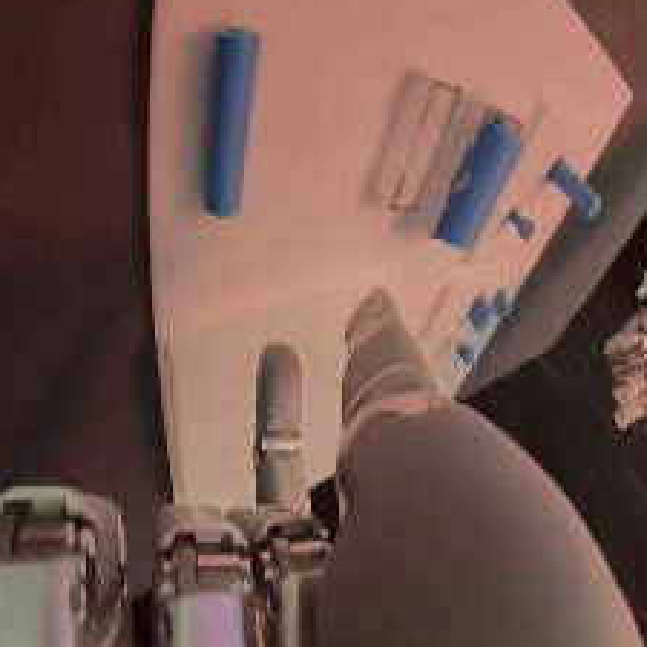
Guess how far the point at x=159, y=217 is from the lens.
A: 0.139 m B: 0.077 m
A
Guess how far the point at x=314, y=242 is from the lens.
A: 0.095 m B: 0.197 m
B
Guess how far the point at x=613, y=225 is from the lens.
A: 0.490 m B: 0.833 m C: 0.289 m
A
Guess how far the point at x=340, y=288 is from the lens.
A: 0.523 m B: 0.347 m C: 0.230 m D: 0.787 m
C
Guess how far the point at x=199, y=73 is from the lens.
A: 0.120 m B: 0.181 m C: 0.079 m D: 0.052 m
A
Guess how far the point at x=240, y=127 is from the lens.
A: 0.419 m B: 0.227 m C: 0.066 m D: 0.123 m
D
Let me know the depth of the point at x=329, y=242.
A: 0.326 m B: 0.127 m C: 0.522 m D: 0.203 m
D
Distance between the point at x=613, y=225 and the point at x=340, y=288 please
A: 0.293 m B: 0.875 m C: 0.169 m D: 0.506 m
D
